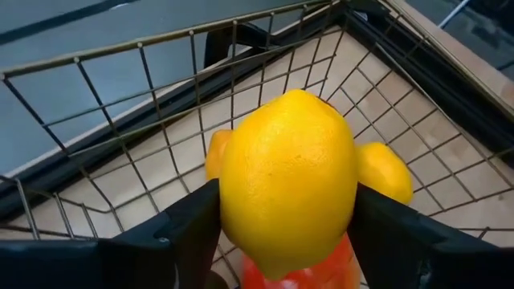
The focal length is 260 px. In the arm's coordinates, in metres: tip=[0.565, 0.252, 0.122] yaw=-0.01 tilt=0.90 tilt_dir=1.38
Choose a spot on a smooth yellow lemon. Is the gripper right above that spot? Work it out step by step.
Smooth yellow lemon: at (287, 190)
Going straight down, the gripper lands at: (283, 192)
Gap right in the image ≈ -0.008 m
Gap up in the image ≈ -0.010 m
Image right, in the arm's axes = (cos(yaw), sin(yaw)) = (cos(-0.01), sin(-0.01)) = (1.000, -0.010)
Image up, in the arm's axes = (-sin(yaw), cos(yaw)) = (0.010, 1.000)
Move = gap right × image right + gap up × image up = -0.008 × (1.000, -0.010) + (-0.010) × (0.010, 1.000) = (-0.008, -0.010) m
Goal = tip + move = (0.565, 0.252) + (-0.008, -0.010) = (0.557, 0.242) m
Distance to move = √((-0.008)² + (-0.010)²) = 0.013 m
Lined up (within 0.02 m)? 0.013 < 0.02, so yes
